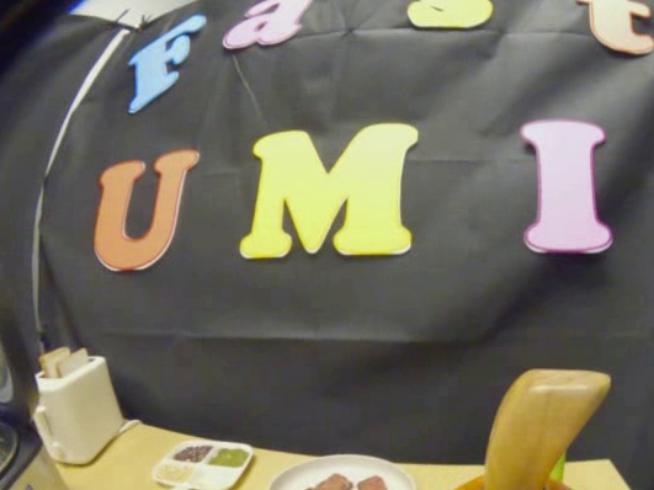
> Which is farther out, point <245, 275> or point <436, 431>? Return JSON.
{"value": "point <245, 275>"}
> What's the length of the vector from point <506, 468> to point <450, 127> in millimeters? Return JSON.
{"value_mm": 742}
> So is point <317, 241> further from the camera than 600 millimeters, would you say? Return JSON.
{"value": true}
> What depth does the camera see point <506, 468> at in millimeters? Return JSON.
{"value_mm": 79}
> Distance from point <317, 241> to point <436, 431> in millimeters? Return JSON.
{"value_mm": 466}
